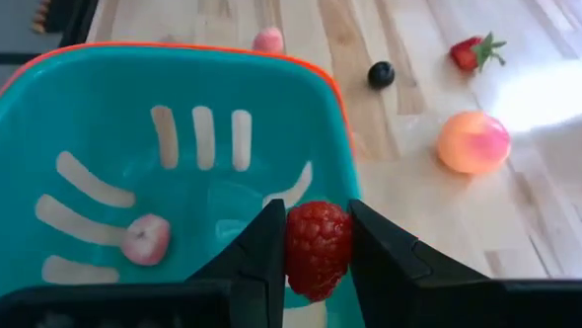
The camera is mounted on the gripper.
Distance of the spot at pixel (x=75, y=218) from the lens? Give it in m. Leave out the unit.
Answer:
0.188
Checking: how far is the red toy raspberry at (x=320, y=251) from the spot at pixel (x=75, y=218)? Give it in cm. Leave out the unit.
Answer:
16.8
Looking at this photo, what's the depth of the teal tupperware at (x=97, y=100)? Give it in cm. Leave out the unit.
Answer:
18.3
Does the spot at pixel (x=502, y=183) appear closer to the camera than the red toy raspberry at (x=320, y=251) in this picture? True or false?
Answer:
False.
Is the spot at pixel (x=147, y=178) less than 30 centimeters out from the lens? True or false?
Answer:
True.
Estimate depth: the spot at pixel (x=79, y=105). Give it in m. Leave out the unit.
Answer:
0.178
